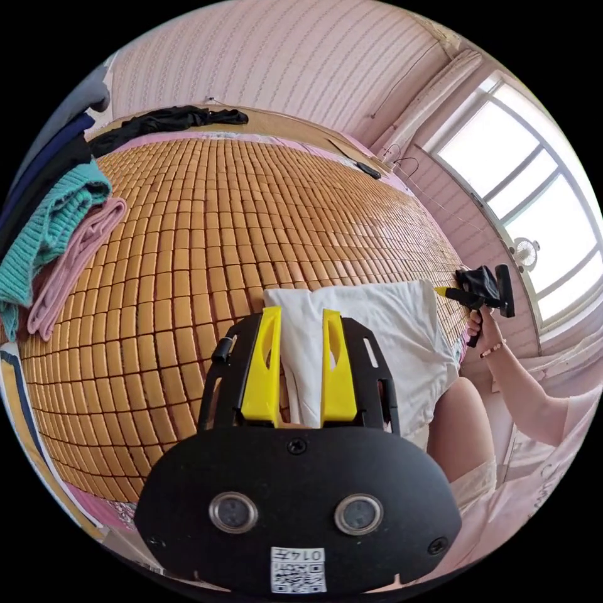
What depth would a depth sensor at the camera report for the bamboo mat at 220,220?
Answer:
11.1 inches.
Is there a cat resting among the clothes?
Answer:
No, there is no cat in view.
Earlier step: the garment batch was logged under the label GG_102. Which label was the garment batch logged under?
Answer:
The garment batch was logged under the label GG_102.
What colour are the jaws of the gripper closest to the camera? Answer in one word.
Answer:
Yellow
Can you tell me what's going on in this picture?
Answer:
A fisheye view from a gripper shows a white garment lying on a tiled mat, with folded clothes off to the left and a person holding a second gripper on the right.
